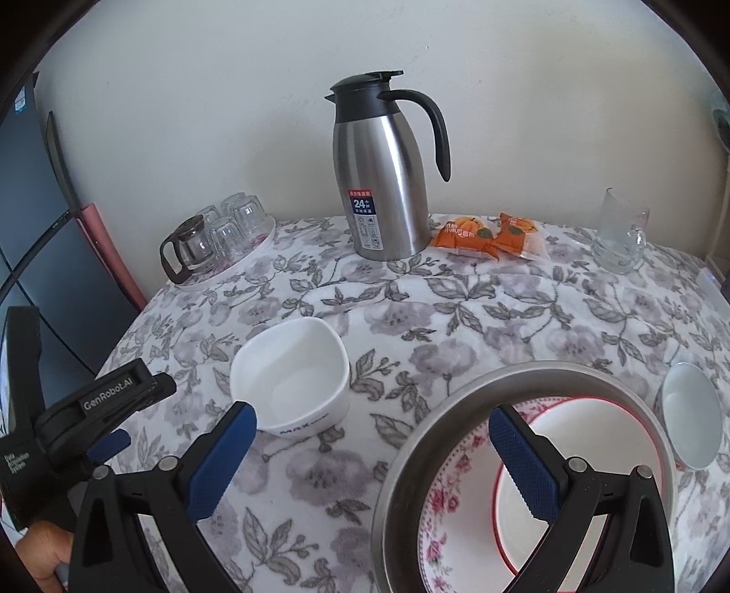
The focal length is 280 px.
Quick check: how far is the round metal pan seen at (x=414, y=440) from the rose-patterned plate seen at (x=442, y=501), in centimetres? 4.7 centimetres
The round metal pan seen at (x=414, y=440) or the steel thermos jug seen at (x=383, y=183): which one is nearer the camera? the round metal pan
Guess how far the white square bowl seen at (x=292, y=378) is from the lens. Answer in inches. 11.6 inches
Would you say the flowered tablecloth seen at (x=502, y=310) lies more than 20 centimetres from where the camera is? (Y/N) Y
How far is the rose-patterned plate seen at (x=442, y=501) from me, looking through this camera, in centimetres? 15.0 centimetres
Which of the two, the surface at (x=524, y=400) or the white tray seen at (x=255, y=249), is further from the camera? the white tray seen at (x=255, y=249)
